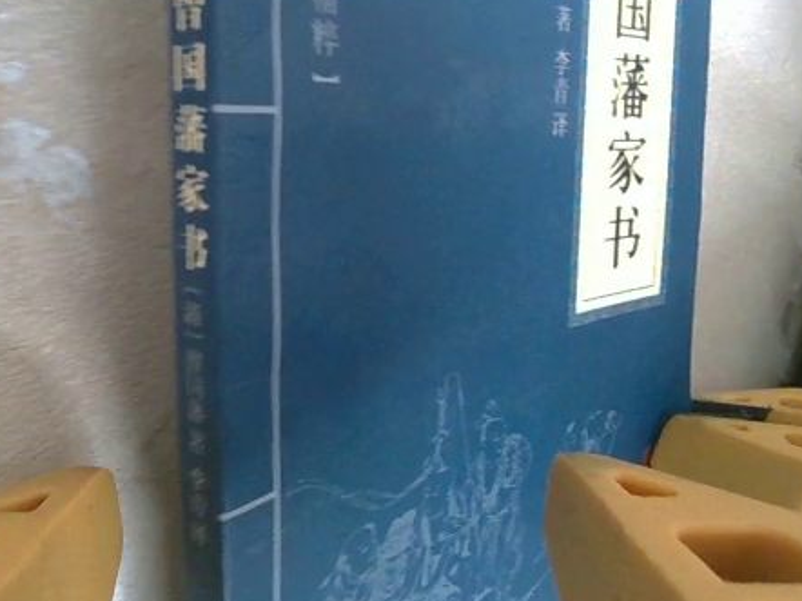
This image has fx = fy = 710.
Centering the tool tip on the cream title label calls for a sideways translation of 62 mm to the right.
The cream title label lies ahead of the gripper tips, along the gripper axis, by 74 mm.
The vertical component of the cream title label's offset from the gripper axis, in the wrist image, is 42 mm up.
